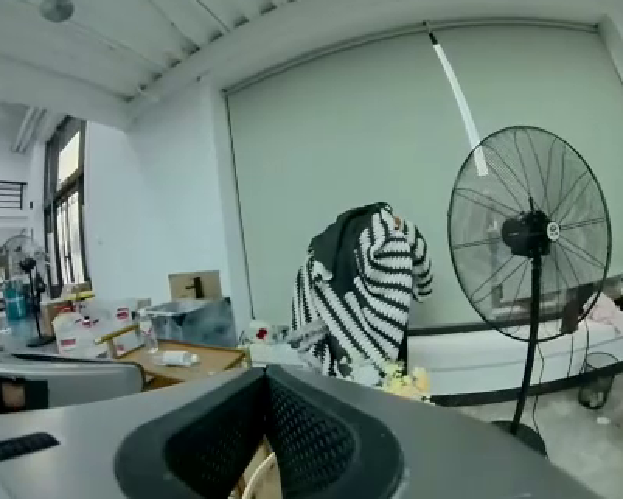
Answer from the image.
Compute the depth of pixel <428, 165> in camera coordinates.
1407 mm
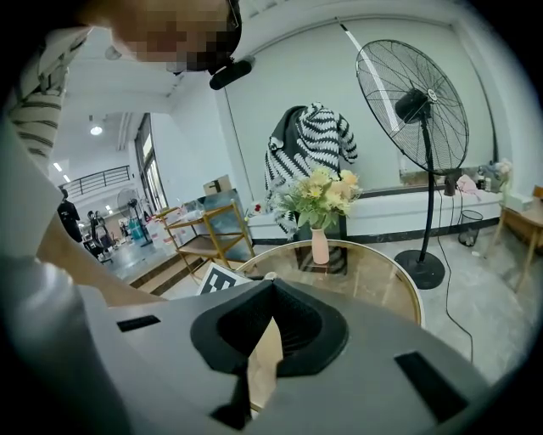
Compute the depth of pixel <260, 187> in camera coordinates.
1591 mm
